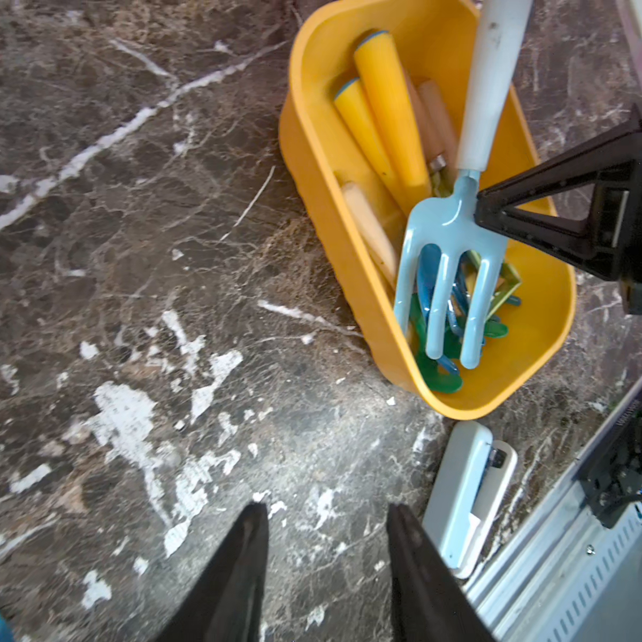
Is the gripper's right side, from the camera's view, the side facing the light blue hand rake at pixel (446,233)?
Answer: yes
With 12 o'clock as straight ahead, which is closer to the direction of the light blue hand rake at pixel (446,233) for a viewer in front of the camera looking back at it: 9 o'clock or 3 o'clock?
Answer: 9 o'clock
